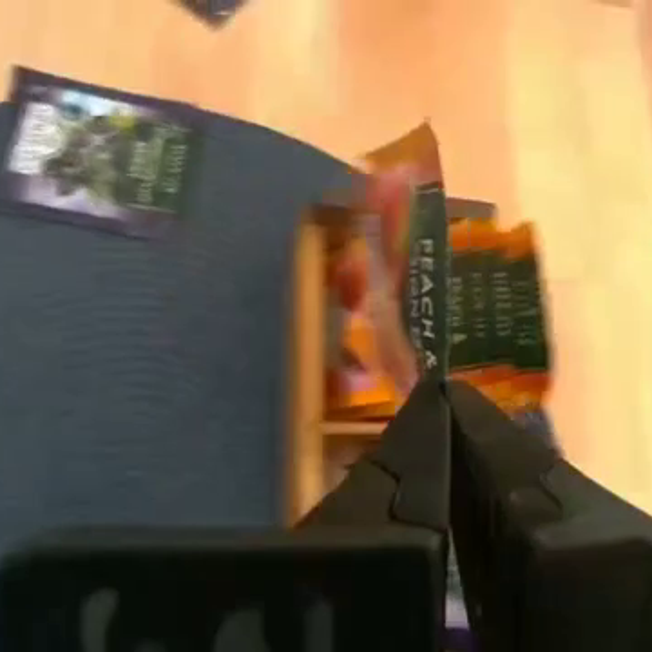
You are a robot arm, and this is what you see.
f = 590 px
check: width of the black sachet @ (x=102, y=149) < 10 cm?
Yes.
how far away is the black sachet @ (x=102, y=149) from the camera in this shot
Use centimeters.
24.8
